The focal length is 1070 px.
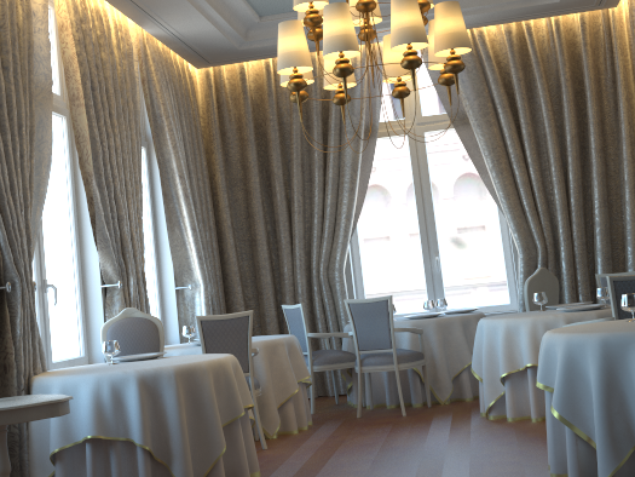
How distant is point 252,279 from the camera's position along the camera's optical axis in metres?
13.1

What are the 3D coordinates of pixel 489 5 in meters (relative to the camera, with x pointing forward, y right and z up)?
(11.81, 1.88, 2.56)

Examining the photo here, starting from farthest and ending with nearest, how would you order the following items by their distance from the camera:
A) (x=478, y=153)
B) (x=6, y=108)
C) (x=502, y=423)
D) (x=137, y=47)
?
(x=478, y=153), (x=137, y=47), (x=502, y=423), (x=6, y=108)

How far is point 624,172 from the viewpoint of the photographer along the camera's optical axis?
40.2ft

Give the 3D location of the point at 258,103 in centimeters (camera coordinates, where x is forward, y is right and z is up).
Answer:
(1312, -73, 166)

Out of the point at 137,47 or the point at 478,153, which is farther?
the point at 478,153

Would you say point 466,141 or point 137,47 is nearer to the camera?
point 137,47

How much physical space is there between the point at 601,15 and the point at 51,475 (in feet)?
27.9

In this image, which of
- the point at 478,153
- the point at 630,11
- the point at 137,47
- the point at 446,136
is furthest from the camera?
the point at 446,136

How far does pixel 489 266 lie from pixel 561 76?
7240 millimetres

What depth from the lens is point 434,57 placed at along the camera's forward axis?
26.1 feet

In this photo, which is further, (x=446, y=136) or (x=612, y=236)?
(x=446, y=136)

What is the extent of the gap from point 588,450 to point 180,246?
6.31 metres

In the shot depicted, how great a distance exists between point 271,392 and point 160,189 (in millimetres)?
3357

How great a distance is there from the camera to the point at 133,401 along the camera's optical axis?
6753 mm

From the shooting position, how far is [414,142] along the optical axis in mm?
13053

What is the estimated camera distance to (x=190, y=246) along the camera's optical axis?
11590 mm

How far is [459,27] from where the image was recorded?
24.6ft

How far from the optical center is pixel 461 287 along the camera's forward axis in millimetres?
19319

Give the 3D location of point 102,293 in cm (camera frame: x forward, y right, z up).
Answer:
(945, -191, -49)

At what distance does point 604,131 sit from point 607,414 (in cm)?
706

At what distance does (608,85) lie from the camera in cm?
1252

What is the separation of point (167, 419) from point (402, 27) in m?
2.99
